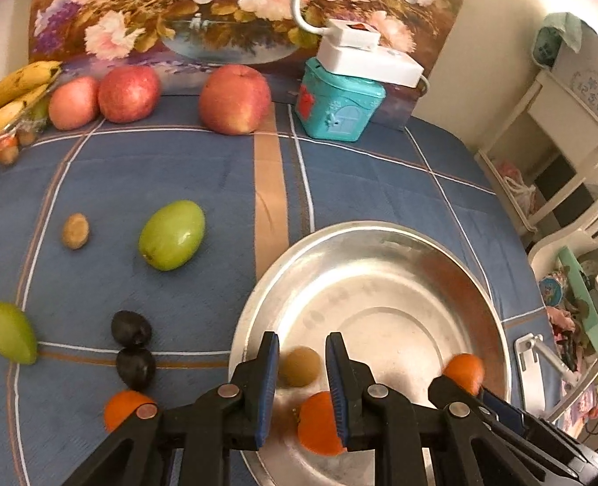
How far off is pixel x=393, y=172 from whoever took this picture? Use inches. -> 11.7 inches.
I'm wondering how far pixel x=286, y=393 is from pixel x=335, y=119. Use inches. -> 10.3 inches.
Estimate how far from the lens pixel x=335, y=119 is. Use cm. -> 27.1 centimetres.
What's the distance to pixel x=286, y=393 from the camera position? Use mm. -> 144 millimetres.
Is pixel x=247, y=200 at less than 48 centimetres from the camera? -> Yes.
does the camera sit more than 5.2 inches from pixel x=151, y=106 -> Yes.
